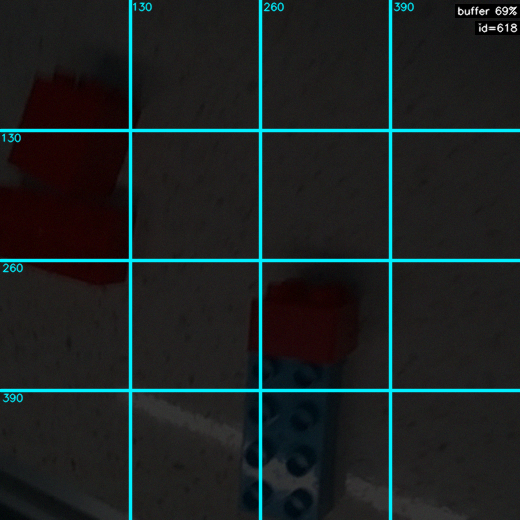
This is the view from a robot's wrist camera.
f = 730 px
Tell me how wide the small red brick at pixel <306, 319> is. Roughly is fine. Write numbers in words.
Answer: Four centimetres.
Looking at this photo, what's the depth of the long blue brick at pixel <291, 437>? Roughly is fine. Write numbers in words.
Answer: Twenty-six centimetres.
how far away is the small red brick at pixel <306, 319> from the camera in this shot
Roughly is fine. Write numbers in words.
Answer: Twenty-five centimetres.
